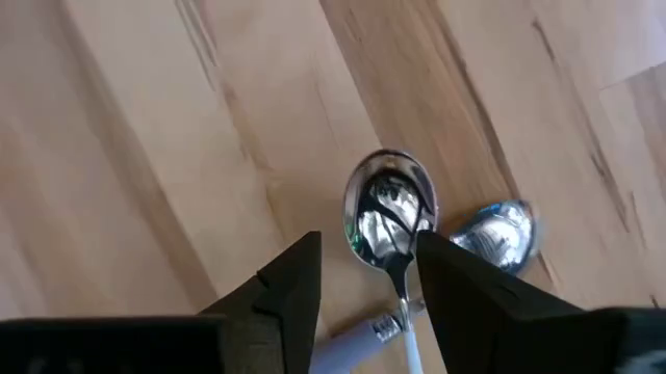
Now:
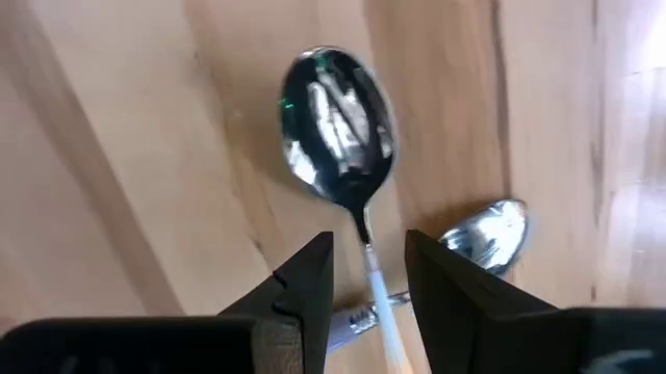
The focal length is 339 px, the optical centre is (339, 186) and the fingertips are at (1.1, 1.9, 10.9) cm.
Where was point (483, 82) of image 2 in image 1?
[471, 125]
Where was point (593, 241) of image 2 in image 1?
[626, 243]
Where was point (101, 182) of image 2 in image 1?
[181, 251]
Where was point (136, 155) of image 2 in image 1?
[207, 227]
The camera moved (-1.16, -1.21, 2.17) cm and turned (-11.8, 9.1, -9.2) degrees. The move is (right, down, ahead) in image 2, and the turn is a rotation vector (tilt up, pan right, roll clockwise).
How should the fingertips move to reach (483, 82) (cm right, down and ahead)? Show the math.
In image 1: (471, 125)
Lens distortion: small
Corrected for the turn = (471, 125) rotated by (11.8, -9.1, 9.2) degrees = (431, 73)
Disparity in x = 431 - 483 = -52 px
Pixels from centre = 431 - 339 = 92 px
Depth = (focal length * move right - pixels from centre * move ahead) / disparity = (339 * (-1.16) - 92 * 2.17) / (-52) = (-393.24 - 199.64) / (-52) = -592.88 / (-52) = 11.4 cm
Right of the camera = (x - centre x) * depth / focal length = (483 - 339) * 11.4 / 339 = 4.8 cm
Down from the camera = (y - centre y) * depth / focal length = (82 - 186) * 11.4 / 339 = -3.5 cm
Offset = (right, down, depth) - fingertips = (4.8, -3.5, 11.4) - (1.1, 1.9, 10.9) = (3.7, -5.4, 0.5) cm
If I closed now, would that point be between the fingertips? no
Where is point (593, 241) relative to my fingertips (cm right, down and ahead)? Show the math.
In image 1: (626, 243)
Lens distortion: small
Corrected for the turn = (626, 243) rotated by (11.8, -9.1, 9.2) degrees = (533, 206)
Disparity in x = 533 - 593 = -60 px
Pixels from centre = 533 - 339 = 194 px
Depth = (focal length * move right - pixels from centre * move ahead) / disparity = (339 * (-1.16) - 194 * 2.17) / (-60) = (-393.24 - 420.98) / (-60) = -814.22 / (-60) = 13.6 cm
Right of the camera = (x - centre x) * depth / focal length = (593 - 339) * 13.6 / 339 = 10.2 cm
Down from the camera = (y - centre y) * depth / focal length = (241 - 186) * 13.6 / 339 = 2.2 cm
Offset = (right, down, depth) - fingertips = (10.2, 2.2, 13.6) - (1.1, 1.9, 10.9) = (9.1, 0.3, 2.7) cm
If I closed now, would that point be between the fingertips? no
